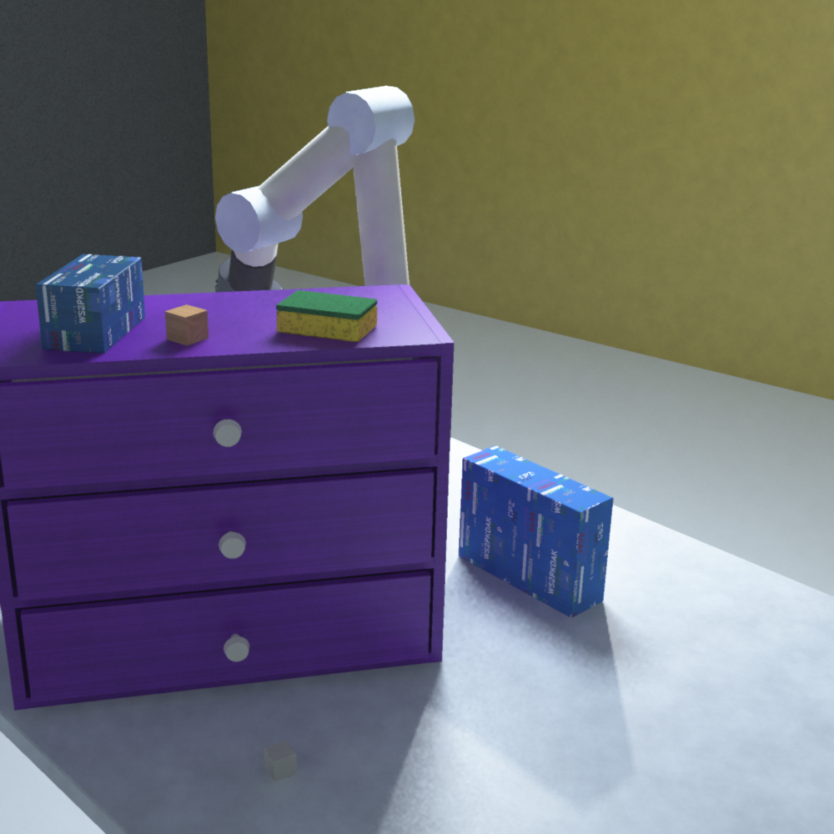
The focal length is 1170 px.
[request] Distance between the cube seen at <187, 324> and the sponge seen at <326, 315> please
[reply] 0.5 ft
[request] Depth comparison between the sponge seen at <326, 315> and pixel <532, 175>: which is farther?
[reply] pixel <532, 175>
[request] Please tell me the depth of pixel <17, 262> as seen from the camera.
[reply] 17.2 ft
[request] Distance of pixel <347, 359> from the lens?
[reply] 3.9 ft
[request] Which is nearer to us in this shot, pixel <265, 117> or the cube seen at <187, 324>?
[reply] the cube seen at <187, 324>
